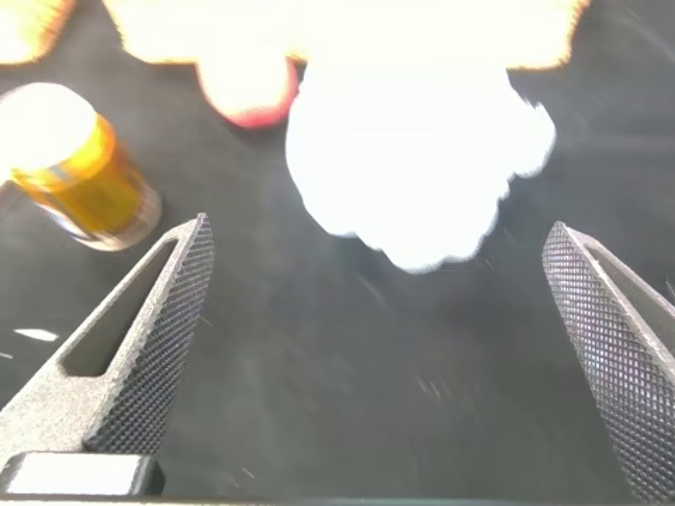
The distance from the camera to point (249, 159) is 0.36 m.
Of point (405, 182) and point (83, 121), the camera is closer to point (405, 182).
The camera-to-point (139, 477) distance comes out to 0.06 m.
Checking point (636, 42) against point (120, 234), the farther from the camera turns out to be point (636, 42).
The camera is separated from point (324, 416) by 0.26 m.
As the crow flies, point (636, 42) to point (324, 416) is 0.39 m.
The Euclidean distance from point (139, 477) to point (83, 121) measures 0.27 m.
